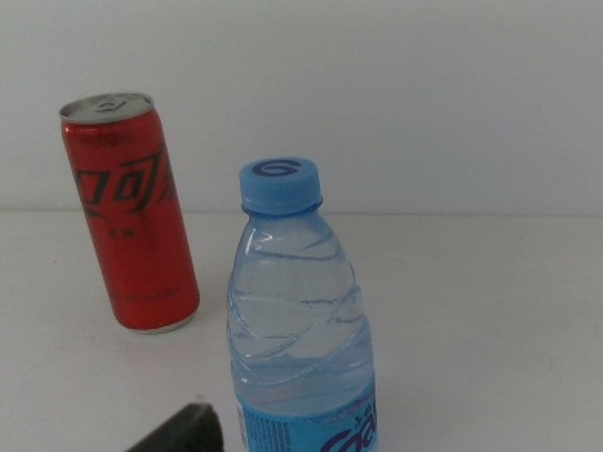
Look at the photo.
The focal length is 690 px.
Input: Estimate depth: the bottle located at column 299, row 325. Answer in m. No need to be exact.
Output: 0.28 m
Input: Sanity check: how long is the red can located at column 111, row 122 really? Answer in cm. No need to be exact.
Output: 16 cm
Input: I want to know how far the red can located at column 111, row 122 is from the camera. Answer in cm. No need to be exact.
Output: 40 cm
